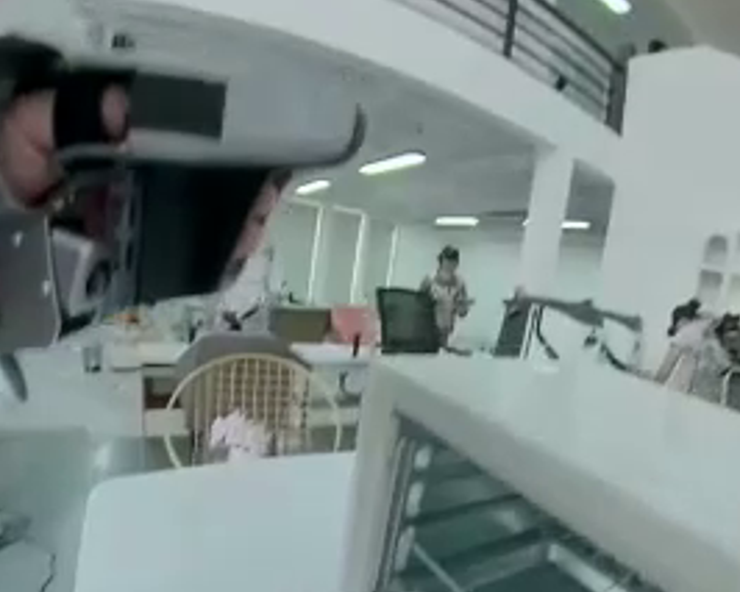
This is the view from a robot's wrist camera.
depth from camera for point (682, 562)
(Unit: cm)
10 centimetres
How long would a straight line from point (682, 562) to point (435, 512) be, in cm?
22 centimetres
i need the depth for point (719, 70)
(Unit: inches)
104 inches
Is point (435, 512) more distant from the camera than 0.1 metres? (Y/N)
Y
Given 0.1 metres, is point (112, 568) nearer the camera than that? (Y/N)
N
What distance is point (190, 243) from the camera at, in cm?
19 centimetres
